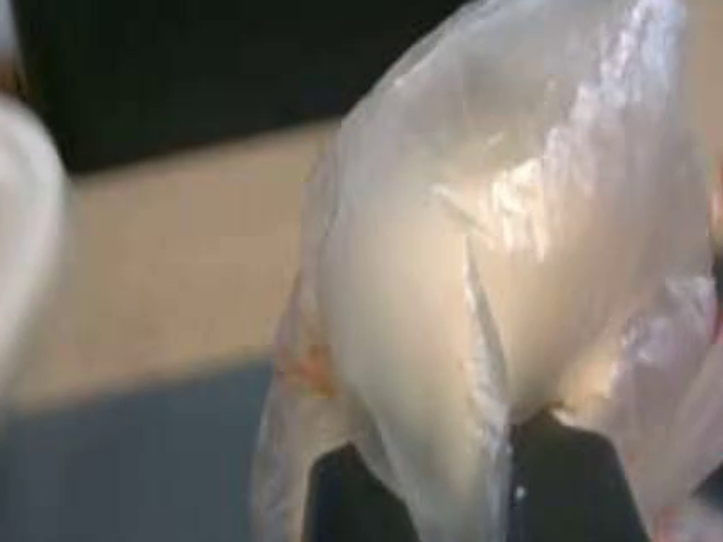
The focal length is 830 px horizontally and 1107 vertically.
(1) camera to the point at [200, 466] distance pls
Give it in cm.
Solution: 23.2
(2) How far does the point at [284, 108] lie from the point of view of this shot? Give it in cm.
Solution: 37.5
(3) How much deeper does the point at [223, 492] sit in the image than the point at [595, 409]? Give it in cm.
Solution: 9.1
(4) Estimate how far from the lens the point at [17, 46] is. Give it in cm.
Solution: 32.8
(5) What is the Euclidean distance between the point at [284, 108] and the point at [17, 46]? Give it in cm.
Solution: 11.1
(6) What depth does the camera see the point at [134, 216] at? Give it in cm.
Solution: 33.2
(7) Let me know the depth of the point at [342, 17]. Give it in cm.
Solution: 36.9
(8) Q: distance between the point at [223, 492] and the point at [595, 409]? Give it in cm.
Solution: 12.2
